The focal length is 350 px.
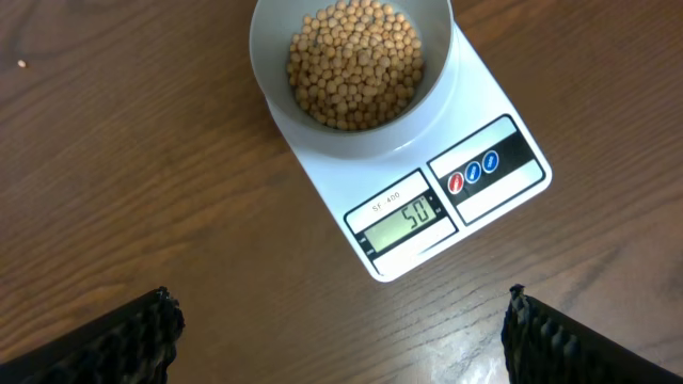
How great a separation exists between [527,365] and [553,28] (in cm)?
26.9

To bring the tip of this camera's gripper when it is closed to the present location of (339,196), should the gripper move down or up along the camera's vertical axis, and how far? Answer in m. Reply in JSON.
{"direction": "up", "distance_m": 0.031}

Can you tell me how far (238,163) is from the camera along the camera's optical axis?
0.295m

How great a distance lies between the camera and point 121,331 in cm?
7.4

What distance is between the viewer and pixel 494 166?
0.816 feet

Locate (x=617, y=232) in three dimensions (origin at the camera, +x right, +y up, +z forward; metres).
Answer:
(0.200, -0.029, 0.251)

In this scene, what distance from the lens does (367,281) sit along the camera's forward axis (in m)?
0.277

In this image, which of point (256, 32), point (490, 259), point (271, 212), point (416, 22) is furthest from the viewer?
point (271, 212)

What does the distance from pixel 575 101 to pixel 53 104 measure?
0.453 m

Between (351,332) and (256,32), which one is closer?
(256,32)

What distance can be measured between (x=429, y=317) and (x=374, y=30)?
8.45 inches

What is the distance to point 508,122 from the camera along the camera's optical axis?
0.805ft

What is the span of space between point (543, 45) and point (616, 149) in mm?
95

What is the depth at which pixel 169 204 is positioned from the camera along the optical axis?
11.93 inches

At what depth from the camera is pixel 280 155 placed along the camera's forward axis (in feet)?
0.952

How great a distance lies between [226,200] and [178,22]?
166 mm

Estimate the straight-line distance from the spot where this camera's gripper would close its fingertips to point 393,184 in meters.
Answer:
0.169

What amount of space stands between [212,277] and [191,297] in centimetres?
2.6

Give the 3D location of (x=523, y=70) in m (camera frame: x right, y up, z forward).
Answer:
(0.138, 0.094, 0.265)

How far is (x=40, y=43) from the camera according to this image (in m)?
0.328

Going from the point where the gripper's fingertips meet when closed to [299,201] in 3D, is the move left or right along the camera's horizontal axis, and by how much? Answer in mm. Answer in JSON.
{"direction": "left", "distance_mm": 36}

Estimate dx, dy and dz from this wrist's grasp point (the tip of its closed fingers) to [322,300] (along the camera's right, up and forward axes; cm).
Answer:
(-1.6, -5.4, 18.6)

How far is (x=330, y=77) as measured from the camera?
0.753 feet

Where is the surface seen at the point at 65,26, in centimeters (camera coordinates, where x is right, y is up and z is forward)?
(-26.3, 15.7, 32.4)

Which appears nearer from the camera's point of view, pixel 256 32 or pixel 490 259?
pixel 256 32

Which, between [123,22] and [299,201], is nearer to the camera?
[299,201]

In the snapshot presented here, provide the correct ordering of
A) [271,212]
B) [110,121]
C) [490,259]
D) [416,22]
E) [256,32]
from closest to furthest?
1. [256,32]
2. [416,22]
3. [490,259]
4. [271,212]
5. [110,121]
